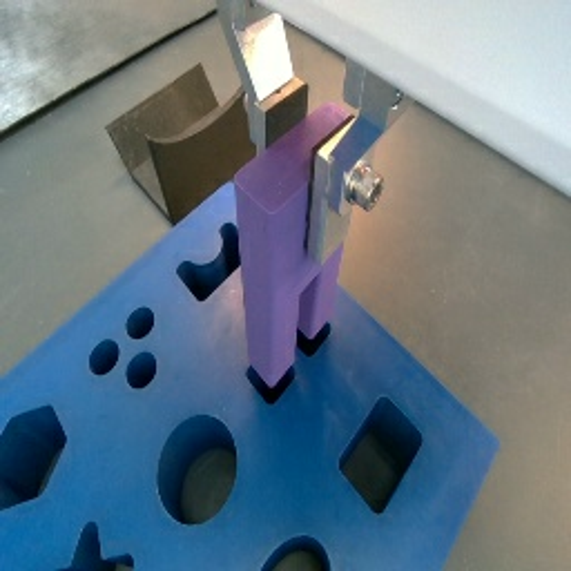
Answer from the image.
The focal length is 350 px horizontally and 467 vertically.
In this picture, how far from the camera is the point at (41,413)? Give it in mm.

208 millimetres, roughly.

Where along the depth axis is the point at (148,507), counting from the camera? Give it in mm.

I'd say 179 millimetres.

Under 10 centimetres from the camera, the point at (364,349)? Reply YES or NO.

NO

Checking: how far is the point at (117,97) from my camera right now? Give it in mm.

The depth is 433 millimetres.

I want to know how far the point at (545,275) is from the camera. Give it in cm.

29.9 centimetres, roughly.

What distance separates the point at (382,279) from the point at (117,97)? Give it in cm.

Roughly 36.4 centimetres.

